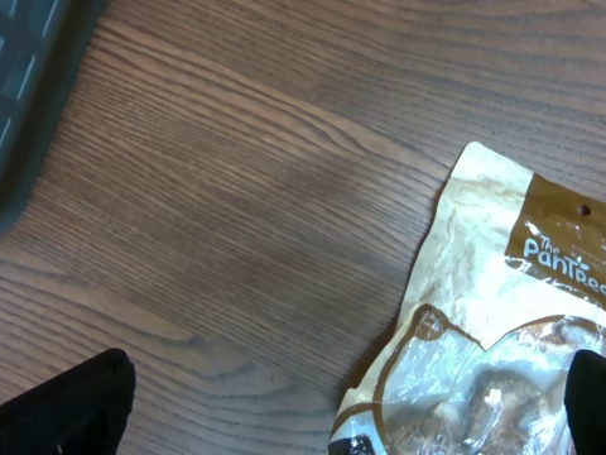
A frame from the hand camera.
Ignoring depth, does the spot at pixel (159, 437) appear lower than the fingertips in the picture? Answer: yes
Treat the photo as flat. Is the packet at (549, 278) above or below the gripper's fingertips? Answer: above
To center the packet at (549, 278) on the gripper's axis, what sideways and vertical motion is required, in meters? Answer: right by 0.110, then down by 0.048
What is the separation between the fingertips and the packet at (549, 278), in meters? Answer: 0.166
